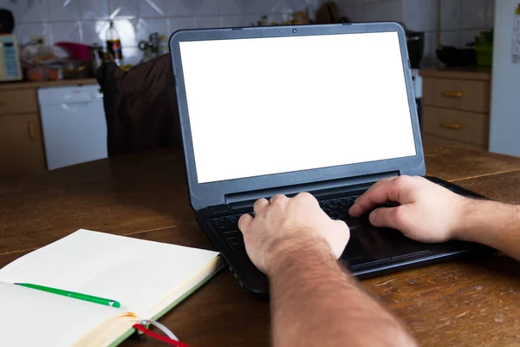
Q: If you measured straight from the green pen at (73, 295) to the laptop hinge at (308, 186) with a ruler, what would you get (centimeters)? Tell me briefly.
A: roughly 46 centimeters
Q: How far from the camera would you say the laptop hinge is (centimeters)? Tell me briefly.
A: 127 centimeters.
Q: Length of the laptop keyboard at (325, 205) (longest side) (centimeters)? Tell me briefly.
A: Maybe 35 centimeters.
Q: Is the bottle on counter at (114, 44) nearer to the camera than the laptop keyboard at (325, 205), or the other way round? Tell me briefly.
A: The laptop keyboard is the nearer one.
